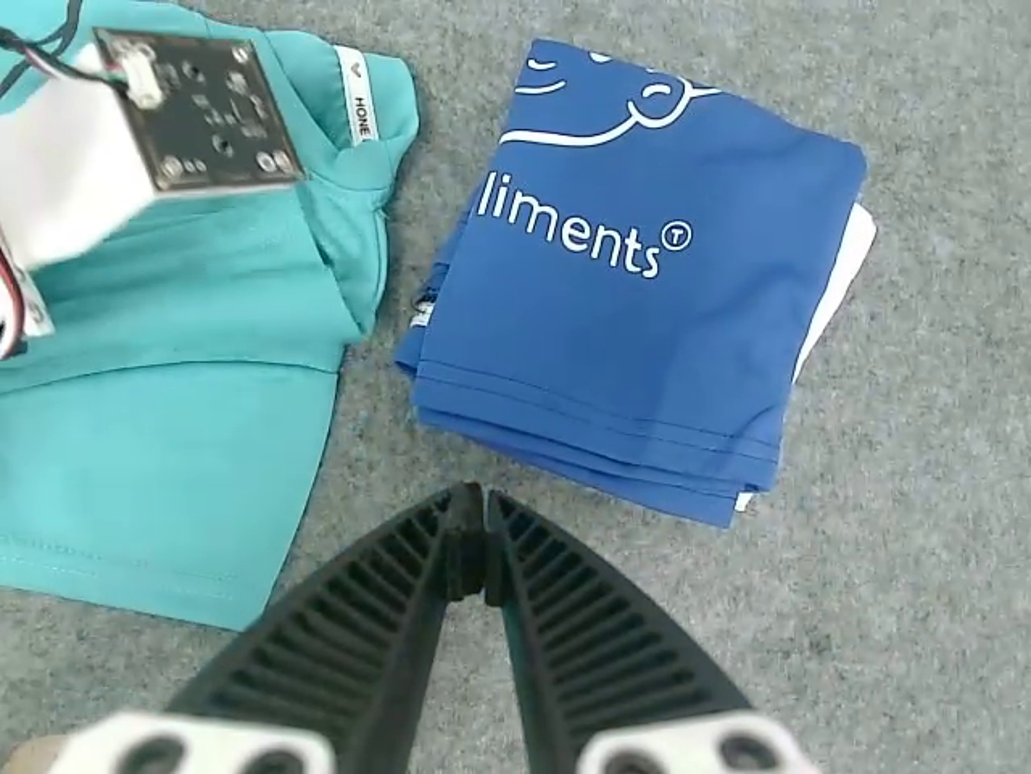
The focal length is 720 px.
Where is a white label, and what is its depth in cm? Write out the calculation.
Location: (351, 60)
Edges: (350, 49), (366, 140)
Span in pixels = sqrt((366 - 350)**2 + (140 - 49)**2) = 92 px
Actual span ~ 3.4 cm
Depth = focal length * actual span / span in pixels = 720 * 3.4 / 92 = 26.6 cm
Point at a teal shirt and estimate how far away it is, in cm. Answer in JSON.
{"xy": [166, 423], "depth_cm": 26.7}
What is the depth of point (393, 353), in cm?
29.3
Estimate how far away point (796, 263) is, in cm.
28.9
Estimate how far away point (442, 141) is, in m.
0.305
